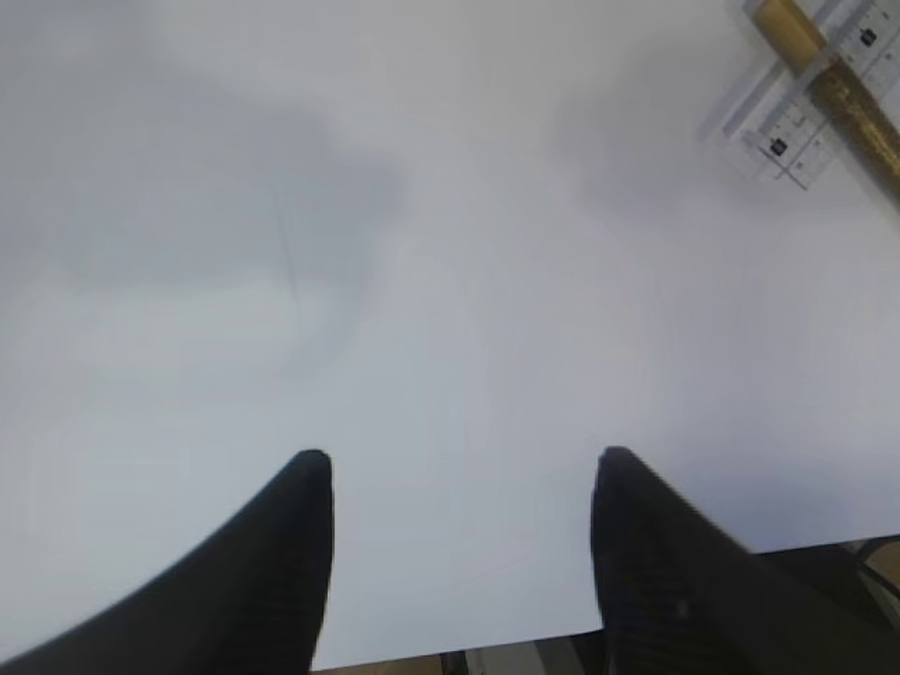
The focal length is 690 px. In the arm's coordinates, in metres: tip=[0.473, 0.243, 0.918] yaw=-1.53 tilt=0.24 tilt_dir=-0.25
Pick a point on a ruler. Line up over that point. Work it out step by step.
Ruler: at (782, 139)
Going straight down, the gripper lands at: (431, 342)
Offset right in the image ≈ 0.131 m
Offset up in the image ≈ 0.078 m
Image right, in the arm's axes = (cos(yaw), sin(yaw)) = (cos(-1.53), sin(-1.53)) = (0.041, -0.999)
Image up, in the arm's axes = (-sin(yaw), cos(yaw)) = (0.999, 0.041)
Move = offset right × image right + offset up × image up = 0.131 × (0.041, -0.999) + 0.078 × (0.999, 0.041) = (0.083, -0.128) m
New position = tip + move = (0.473, 0.243) + (0.083, -0.128) = (0.556, 0.115) m
Length of the move = √(0.083² + (-0.128)²) = 0.153 m
Lined up to begin with (within 0.02 m)? 0.153 ≥ 0.02, so no
